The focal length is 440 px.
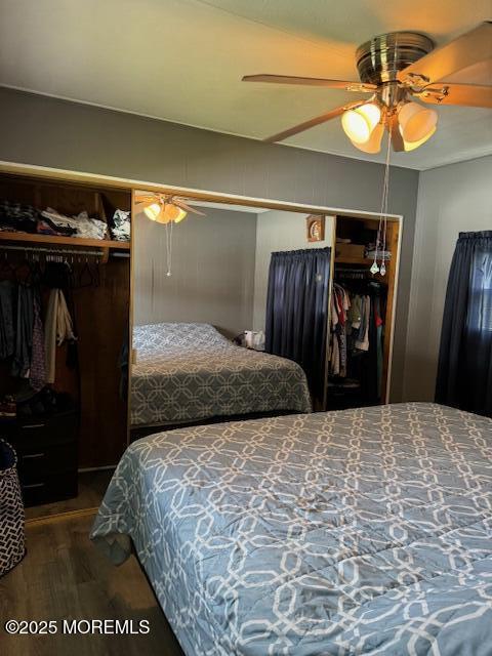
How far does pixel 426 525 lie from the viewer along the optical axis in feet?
4.53

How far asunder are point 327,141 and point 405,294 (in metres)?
1.59

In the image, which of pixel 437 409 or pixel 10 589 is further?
pixel 437 409

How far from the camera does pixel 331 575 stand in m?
1.13

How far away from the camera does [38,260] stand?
2943 millimetres

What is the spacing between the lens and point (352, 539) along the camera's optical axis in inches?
50.7

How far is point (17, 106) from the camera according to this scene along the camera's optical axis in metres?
2.53

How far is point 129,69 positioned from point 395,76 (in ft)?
4.22

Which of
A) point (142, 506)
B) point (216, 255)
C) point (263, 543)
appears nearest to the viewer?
point (263, 543)

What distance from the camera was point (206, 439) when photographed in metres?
1.98

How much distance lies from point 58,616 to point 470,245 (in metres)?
3.53

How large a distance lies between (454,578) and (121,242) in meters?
2.58

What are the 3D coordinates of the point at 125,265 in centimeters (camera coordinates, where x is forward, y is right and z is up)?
(318, -87, 45)

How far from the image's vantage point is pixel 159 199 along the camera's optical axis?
3053 millimetres

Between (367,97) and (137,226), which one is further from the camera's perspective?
(137,226)

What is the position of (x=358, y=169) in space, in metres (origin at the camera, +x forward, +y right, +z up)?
(3.66, 0.93, 1.32)

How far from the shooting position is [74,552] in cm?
237

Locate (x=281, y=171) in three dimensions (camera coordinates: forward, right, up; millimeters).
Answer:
(3348, 269, 1191)

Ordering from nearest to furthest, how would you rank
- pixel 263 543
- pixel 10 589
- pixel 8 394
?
pixel 263 543
pixel 10 589
pixel 8 394

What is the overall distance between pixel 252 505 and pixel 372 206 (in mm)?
3024

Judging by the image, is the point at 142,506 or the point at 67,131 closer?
the point at 142,506

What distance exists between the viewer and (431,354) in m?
3.88

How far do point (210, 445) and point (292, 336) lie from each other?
2022 mm
